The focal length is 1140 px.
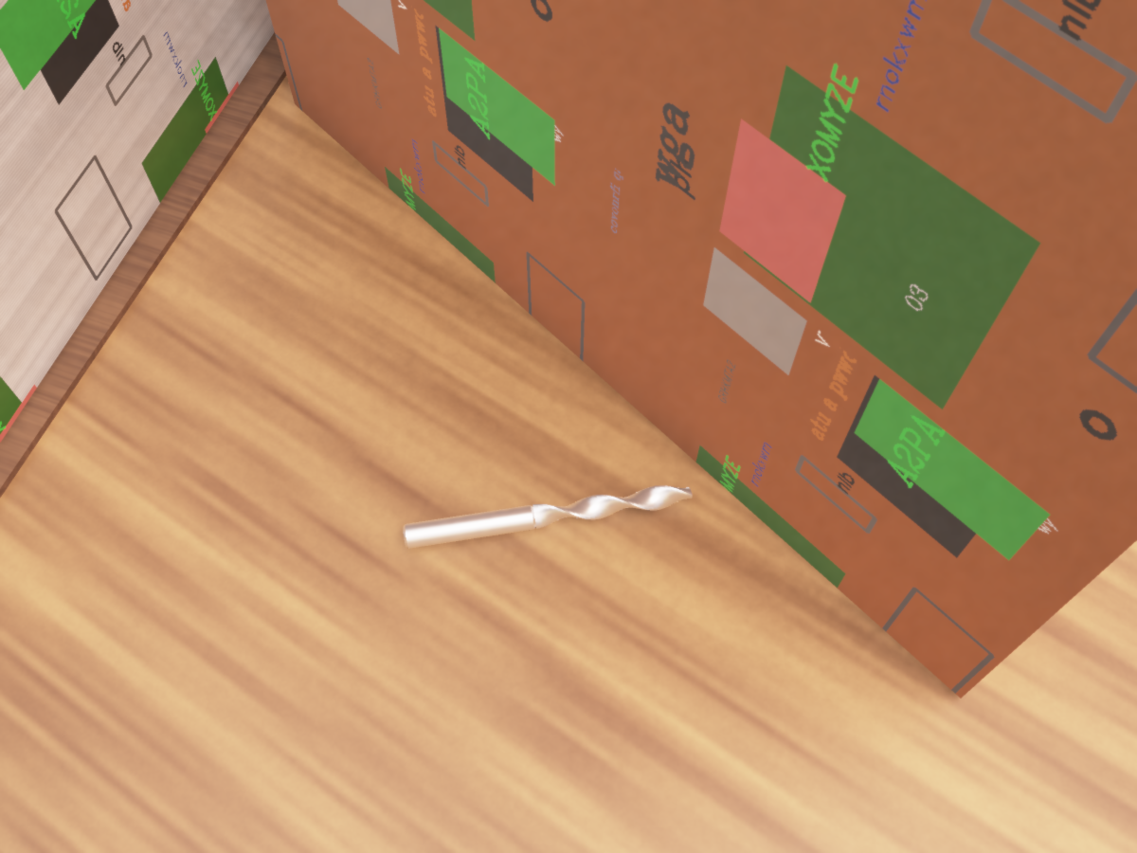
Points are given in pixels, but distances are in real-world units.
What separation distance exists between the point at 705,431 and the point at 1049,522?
0.078m

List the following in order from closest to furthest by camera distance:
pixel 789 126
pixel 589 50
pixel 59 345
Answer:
pixel 789 126 → pixel 589 50 → pixel 59 345

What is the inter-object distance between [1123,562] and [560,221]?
0.131 metres

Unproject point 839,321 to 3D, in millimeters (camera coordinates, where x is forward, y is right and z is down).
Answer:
(168, 40, -15)

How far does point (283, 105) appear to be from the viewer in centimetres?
28.7

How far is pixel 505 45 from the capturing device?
0.191m

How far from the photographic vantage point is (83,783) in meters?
0.206

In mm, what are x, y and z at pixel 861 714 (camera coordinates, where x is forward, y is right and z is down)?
(213, 55, 54)

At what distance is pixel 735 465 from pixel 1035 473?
0.247 ft

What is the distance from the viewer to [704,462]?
0.770 ft

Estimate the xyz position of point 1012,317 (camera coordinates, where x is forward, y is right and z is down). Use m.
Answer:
(0.140, 0.055, -0.013)

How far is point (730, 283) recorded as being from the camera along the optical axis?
0.185 m

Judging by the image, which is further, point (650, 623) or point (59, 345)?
point (59, 345)

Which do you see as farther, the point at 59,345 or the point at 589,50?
the point at 59,345

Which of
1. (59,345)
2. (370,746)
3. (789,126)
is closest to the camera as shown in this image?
(789,126)

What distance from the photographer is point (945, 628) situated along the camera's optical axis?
202 mm

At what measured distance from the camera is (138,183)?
257mm

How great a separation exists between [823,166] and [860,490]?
6.5cm

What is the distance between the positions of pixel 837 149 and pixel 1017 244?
0.086ft

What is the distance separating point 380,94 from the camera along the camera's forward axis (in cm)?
24.2

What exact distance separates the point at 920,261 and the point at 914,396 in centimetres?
2.6

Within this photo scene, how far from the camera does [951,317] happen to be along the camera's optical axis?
14.9 centimetres
